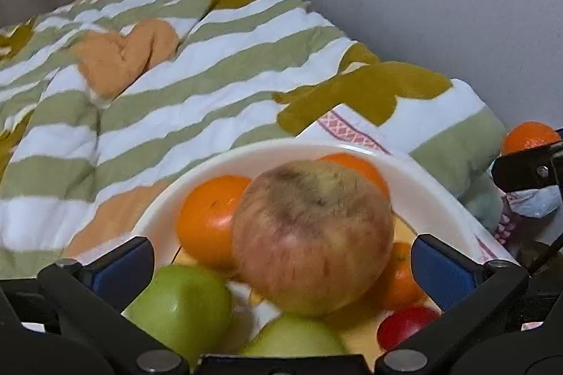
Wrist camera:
Q: quick one: does the small red fruit located at (x=403, y=323) move right or left to get to the large reddish-yellow apple?
A: left
Q: Is the measured width of the large reddish-yellow apple below 0.03 metres?
A: No
Q: Direction in the image for moving the small red fruit located at (x=403, y=323) to the large reddish-yellow apple? Answer up or down.
A: up
